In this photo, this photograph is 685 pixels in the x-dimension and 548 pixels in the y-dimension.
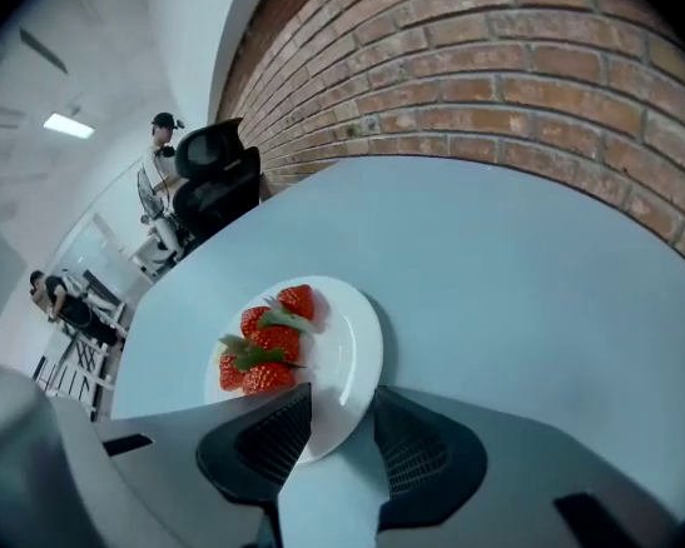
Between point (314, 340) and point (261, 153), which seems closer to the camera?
point (314, 340)

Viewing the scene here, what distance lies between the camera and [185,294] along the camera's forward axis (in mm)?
281

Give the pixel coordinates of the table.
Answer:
(502, 298)

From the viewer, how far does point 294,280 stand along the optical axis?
0.184 metres

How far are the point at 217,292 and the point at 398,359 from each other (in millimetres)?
260

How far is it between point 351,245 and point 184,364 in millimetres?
242

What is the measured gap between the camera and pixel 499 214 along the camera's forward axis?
190 mm

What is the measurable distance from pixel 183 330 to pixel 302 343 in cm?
20.6

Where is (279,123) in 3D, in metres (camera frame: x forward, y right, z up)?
(0.798, -0.307, 0.765)

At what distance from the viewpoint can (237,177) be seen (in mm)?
707

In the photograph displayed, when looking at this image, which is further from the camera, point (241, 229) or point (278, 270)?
point (241, 229)

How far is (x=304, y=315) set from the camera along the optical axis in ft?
0.467

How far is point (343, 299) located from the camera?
15.1cm

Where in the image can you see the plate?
(342, 335)

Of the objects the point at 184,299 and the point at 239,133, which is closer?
the point at 184,299

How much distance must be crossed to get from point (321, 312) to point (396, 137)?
1.678 feet

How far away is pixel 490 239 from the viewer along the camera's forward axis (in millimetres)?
166

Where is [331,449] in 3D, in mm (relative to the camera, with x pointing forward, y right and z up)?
(76, -6, -94)

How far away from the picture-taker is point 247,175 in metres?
0.764
